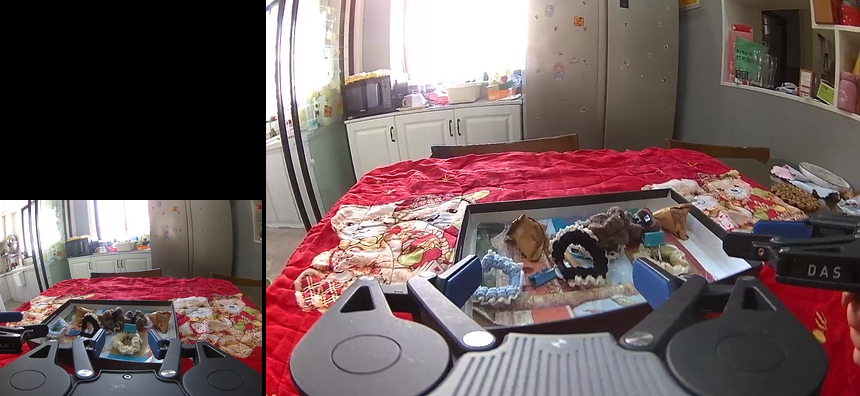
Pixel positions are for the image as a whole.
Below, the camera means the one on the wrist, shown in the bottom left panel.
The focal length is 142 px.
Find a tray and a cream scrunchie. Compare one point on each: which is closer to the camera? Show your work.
Tray: pixel (120, 302), depth: about 40.2 cm
Cream scrunchie: pixel (126, 348), depth: about 24.3 cm
Compare the depths: 24.3 < 40.2
Answer: cream scrunchie
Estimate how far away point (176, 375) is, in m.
0.054
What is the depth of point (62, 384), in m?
0.044
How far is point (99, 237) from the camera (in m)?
2.320
